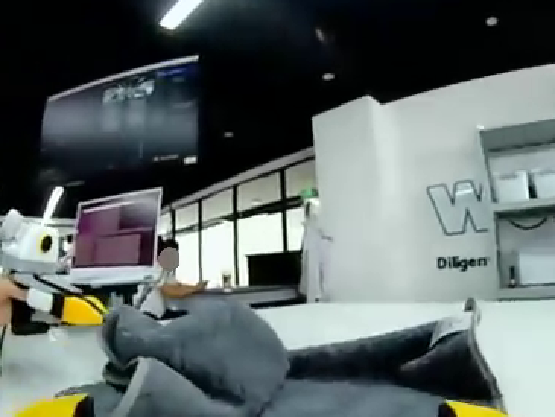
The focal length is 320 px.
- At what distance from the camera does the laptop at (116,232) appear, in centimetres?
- roughly 86.3 cm
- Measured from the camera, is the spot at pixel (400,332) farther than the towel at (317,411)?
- yep
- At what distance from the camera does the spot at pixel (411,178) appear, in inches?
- roughly 112.2 in
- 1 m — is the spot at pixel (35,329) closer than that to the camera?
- yep
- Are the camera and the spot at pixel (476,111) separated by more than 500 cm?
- nope
